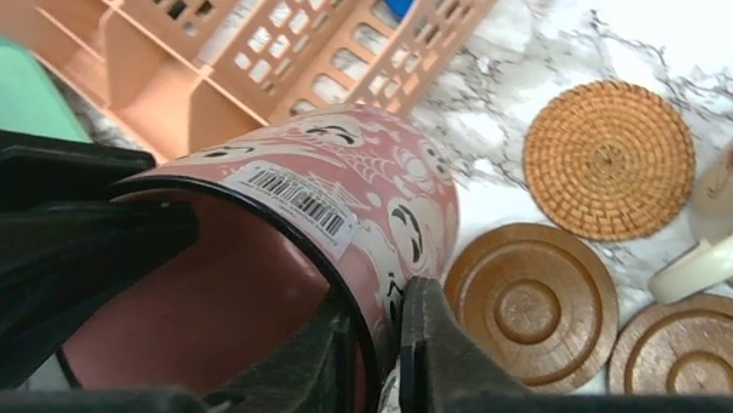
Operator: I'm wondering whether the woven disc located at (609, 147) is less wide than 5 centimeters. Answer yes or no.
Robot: no
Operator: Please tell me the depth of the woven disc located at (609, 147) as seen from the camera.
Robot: The range from the camera to the woven disc located at (609, 147) is 36.5 centimeters.
